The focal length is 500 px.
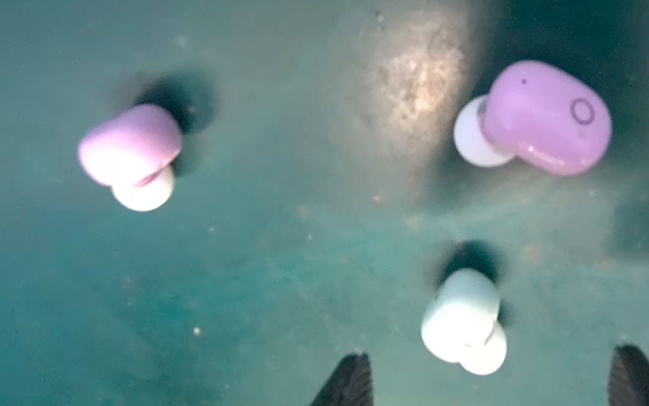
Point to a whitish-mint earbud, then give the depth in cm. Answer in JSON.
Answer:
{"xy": [464, 322], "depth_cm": 11.4}

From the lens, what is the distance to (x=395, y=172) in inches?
4.42

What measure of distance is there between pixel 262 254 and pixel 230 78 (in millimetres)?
51

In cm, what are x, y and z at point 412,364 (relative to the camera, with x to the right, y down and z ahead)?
(2.7, 4.2, 15.5)

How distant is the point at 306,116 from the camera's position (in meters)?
0.113

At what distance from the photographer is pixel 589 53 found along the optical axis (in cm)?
7.6

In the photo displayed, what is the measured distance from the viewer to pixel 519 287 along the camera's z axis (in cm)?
11.8

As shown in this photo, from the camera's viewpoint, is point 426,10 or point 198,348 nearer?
point 426,10

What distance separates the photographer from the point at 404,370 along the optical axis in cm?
15.9

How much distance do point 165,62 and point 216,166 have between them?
0.087ft

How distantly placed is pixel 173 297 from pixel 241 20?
100 millimetres

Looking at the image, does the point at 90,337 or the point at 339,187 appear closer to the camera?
the point at 339,187

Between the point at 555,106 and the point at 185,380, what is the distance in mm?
177

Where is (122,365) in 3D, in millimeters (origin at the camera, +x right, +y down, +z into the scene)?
(-66, 50, 225)

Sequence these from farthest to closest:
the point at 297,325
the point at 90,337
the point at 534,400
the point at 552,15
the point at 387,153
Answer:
the point at 90,337 → the point at 297,325 → the point at 534,400 → the point at 387,153 → the point at 552,15

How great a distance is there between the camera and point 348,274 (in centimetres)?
14.1

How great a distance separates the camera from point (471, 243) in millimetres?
116

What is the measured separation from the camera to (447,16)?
84mm
